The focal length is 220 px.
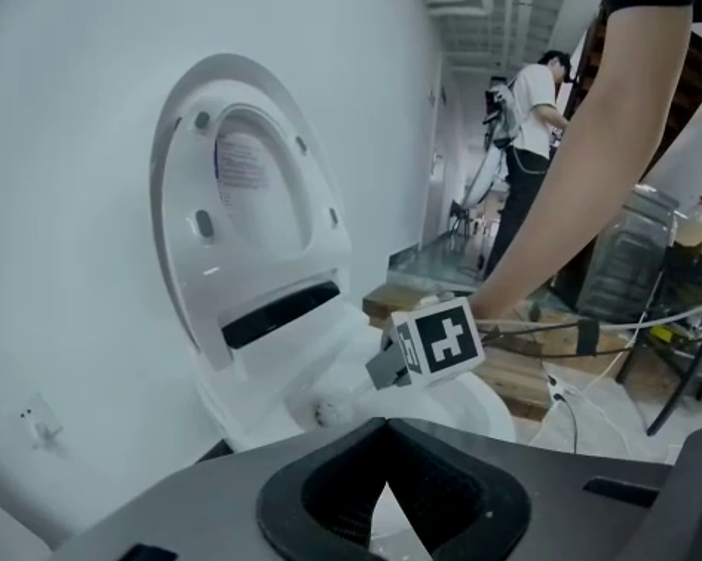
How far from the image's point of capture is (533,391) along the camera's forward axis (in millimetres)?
687

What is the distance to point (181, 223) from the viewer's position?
0.260m

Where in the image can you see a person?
(530,125)

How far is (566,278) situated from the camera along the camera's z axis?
1198 millimetres

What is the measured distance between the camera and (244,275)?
33.4 cm

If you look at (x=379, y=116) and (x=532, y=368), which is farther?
(x=379, y=116)

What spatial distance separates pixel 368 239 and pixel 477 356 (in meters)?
1.126

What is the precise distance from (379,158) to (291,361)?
3.865ft

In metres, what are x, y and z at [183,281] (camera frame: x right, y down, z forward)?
(-0.215, -0.004, 0.258)

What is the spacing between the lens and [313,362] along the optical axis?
420mm

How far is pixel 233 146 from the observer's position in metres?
0.404

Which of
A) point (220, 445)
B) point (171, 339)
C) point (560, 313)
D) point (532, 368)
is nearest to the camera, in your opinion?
point (171, 339)

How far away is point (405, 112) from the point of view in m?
1.366

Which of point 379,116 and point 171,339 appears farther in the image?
point 379,116

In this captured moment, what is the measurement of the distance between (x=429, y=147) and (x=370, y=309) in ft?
5.780

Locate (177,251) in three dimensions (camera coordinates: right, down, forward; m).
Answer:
(-0.221, -0.041, 0.254)

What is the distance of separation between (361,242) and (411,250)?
109.8cm

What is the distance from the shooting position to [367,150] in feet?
3.456
